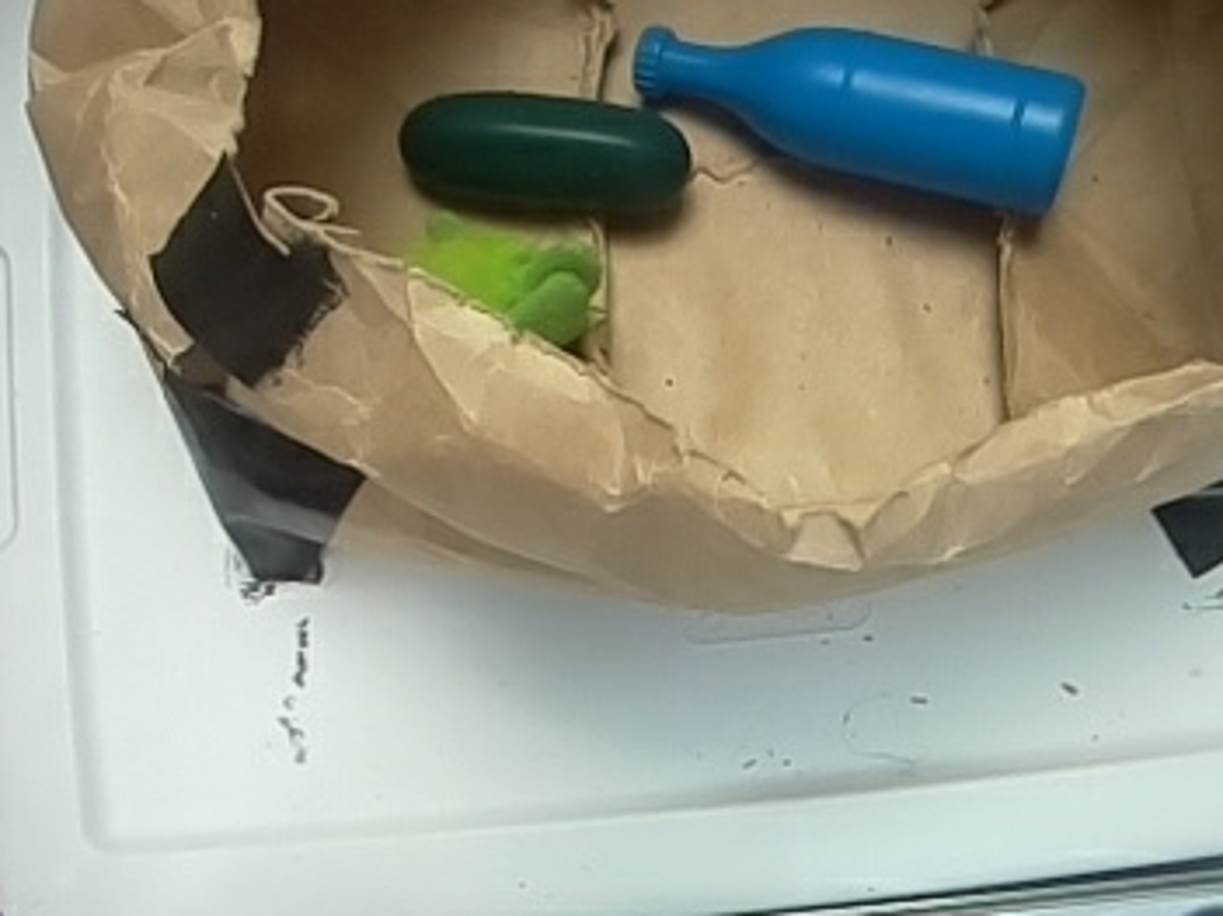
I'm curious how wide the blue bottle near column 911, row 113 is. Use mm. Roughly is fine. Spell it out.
Thirty-two millimetres.
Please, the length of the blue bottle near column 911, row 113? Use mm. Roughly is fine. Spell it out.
One hundred nine millimetres.
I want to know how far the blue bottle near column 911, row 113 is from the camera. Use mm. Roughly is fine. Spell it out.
Two hundred sixty-nine millimetres.
